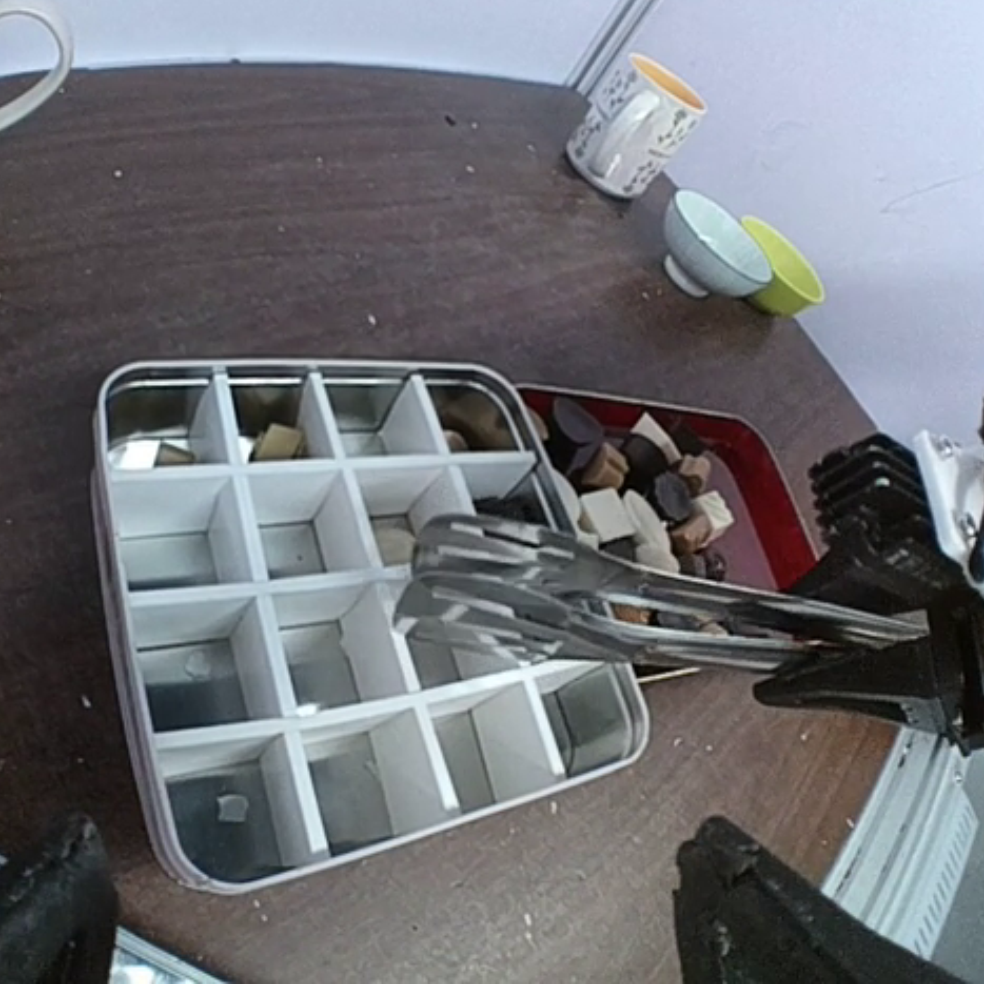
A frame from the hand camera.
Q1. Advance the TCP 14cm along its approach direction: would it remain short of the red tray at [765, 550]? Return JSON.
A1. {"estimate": true}

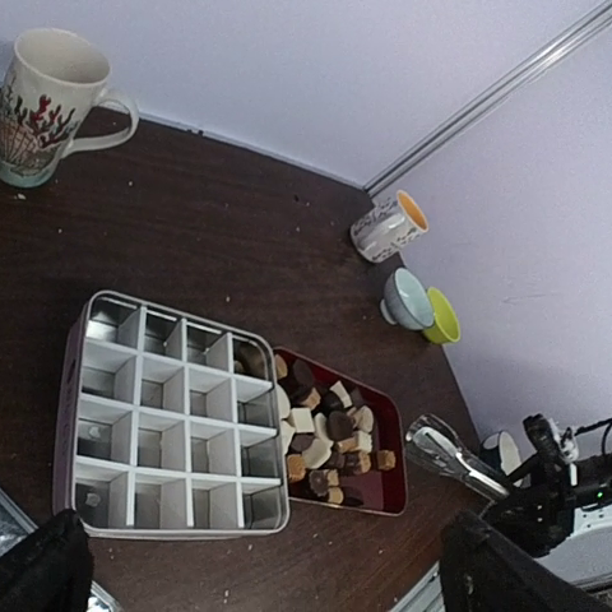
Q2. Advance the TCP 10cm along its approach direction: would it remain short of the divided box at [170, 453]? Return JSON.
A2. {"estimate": true}

